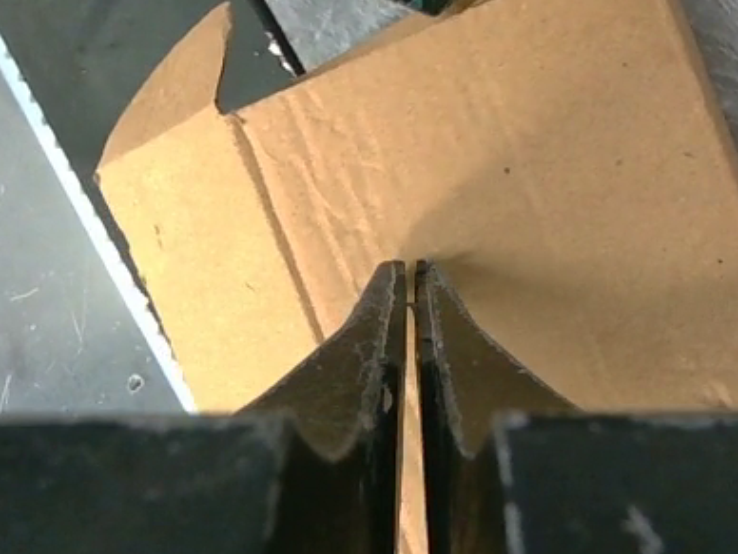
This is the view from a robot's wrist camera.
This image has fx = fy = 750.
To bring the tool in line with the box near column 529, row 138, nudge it right.
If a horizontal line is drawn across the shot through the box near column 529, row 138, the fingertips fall below it.
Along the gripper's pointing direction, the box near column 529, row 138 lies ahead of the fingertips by 0.02 m.
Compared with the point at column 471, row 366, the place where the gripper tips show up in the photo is higher.
